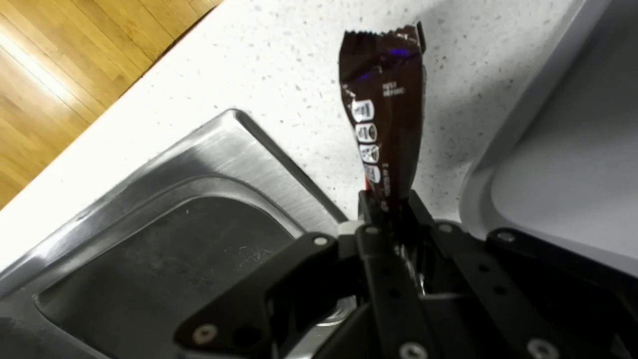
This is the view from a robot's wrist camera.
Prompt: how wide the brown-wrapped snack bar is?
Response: About 2.6 cm

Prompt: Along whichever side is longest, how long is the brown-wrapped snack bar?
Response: About 6.8 cm

